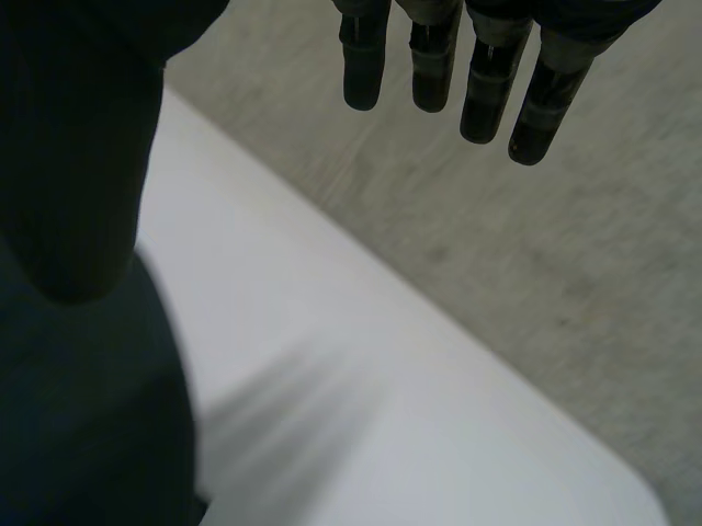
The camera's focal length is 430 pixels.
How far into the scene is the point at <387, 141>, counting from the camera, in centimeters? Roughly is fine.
Depth: 67 centimeters.

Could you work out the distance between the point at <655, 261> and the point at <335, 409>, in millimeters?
Around 464 millimeters, point to point.

